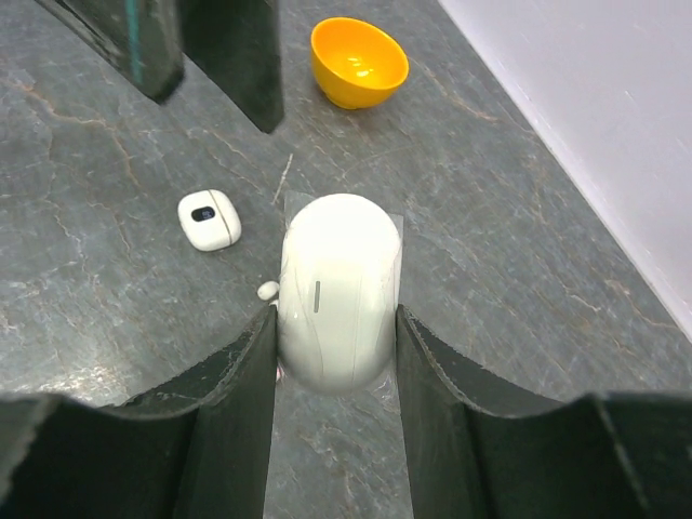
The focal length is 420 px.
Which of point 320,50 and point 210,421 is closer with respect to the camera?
point 210,421

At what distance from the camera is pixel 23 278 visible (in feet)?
0.991

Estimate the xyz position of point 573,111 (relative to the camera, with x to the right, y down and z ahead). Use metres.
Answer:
(0.316, -0.204, 0.576)

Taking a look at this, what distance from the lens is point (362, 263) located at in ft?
0.430

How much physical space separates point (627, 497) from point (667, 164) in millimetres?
605

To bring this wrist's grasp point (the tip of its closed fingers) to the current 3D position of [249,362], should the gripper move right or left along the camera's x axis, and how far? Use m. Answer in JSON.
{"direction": "left", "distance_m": 0.020}

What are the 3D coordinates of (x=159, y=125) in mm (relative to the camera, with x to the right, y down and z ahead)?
(-176, -128, 400)

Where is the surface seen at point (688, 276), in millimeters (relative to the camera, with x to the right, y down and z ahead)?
(420, 19, 510)

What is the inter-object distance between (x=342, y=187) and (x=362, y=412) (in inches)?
8.67

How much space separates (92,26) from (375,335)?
11.6cm

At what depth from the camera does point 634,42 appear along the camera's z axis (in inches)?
19.56

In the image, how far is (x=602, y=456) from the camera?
37 mm

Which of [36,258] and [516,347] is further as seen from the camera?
[516,347]

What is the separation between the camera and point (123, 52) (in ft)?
0.362

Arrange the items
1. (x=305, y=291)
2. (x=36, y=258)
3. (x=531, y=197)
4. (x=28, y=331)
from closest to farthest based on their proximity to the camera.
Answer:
1. (x=305, y=291)
2. (x=28, y=331)
3. (x=36, y=258)
4. (x=531, y=197)

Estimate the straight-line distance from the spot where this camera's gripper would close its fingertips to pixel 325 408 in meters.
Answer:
0.202

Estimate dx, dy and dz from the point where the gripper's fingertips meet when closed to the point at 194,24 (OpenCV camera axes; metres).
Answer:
(-0.069, -0.132, 0.049)

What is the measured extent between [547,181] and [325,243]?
20.02 inches

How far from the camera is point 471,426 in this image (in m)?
0.062

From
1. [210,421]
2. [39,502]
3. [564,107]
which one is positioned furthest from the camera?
[564,107]

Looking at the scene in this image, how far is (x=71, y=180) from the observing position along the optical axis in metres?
0.348

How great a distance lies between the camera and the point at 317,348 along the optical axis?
13.3 cm

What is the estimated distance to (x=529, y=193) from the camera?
1.726 ft

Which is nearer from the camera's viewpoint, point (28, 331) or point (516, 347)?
point (28, 331)

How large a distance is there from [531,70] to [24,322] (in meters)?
0.672

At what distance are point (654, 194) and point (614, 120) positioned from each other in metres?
0.106

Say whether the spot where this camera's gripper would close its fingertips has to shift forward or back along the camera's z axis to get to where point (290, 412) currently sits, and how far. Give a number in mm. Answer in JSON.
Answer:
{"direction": "forward", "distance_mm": 168}
